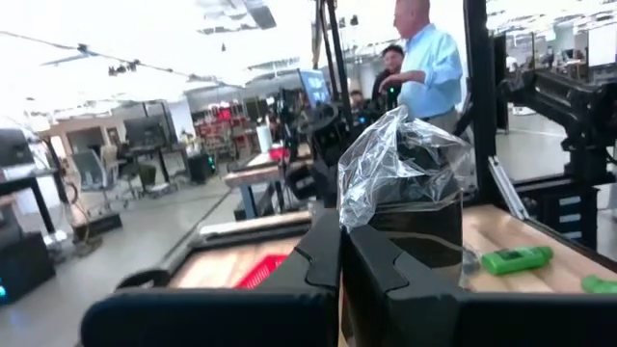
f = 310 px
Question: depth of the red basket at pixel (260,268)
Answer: 21.2 inches

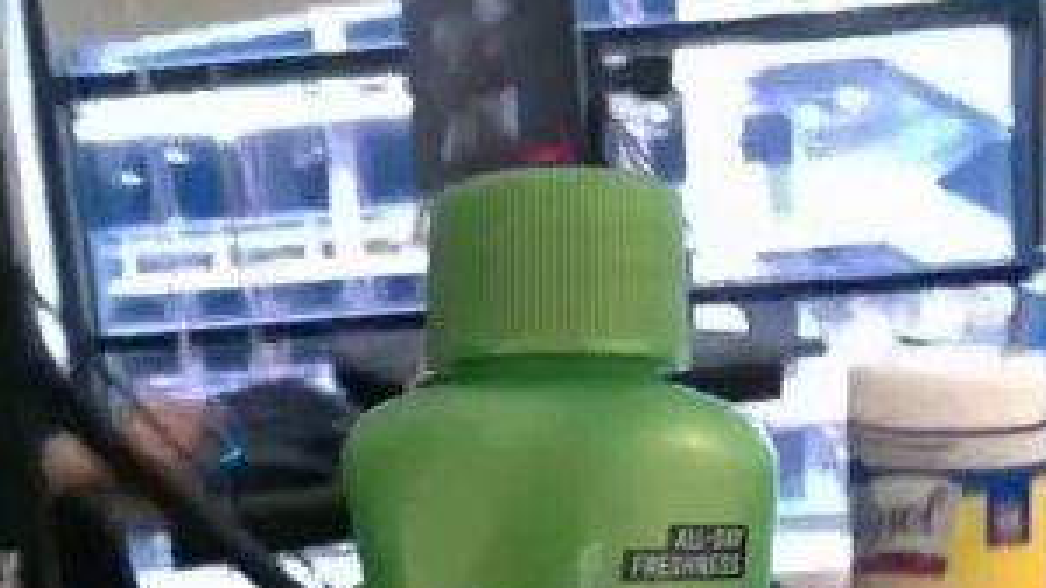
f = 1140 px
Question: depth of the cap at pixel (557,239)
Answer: 3.6 inches

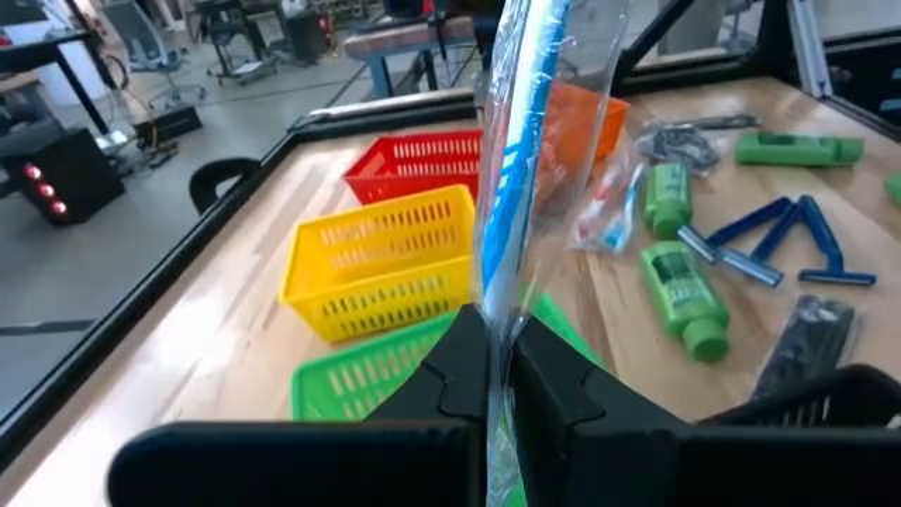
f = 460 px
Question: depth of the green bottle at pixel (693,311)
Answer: 11.4 inches

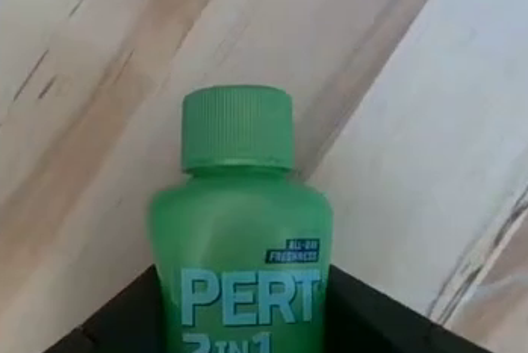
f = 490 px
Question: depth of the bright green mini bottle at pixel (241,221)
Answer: 3.2 inches

